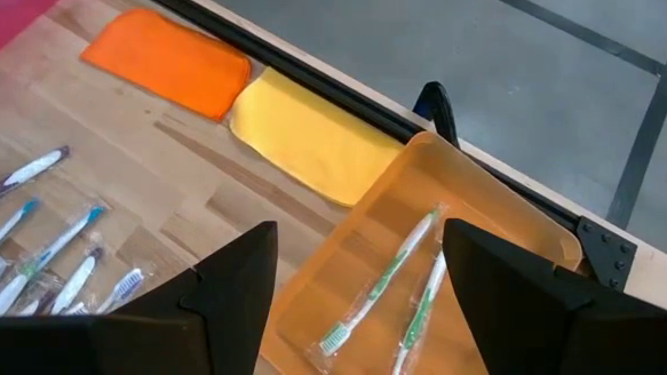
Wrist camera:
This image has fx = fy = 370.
Q1. Tell me how to nudge the arm so it's aiming right at the blue-and-white toothbrush at (2, 302). Give it in cm. Leave out the unit. Use signs: + is right and down.
A1. [-32.3, 18.5]

Q2. How far must the end effector move forward until its tips are level with the orange tray at (433, 175) (cm)? Leave out the unit.
A2. 28.0

Q3. Estimate how far the orange tray at (433, 175) sits to the left or right of the gripper tips. Give it in cm. Leave out the unit. Count right as positive.
A3. 9.9

Q4. Tell me the along-axis distance from the gripper's tips to the blue-and-white toothbrush at (2, 302). Give it in cm. Leave out the unit.
A4. 18.5

